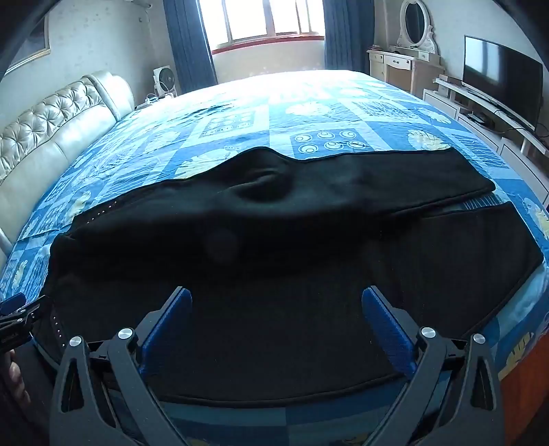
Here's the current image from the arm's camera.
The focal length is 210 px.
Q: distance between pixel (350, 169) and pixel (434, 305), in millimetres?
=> Roughly 203 mm
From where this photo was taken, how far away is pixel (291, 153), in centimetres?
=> Roughly 34 cm
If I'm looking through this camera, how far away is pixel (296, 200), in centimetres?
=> Roughly 23 cm
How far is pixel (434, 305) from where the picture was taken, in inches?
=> Roughly 5 in
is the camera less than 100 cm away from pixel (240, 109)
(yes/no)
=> Yes
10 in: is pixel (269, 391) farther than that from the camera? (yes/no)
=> No
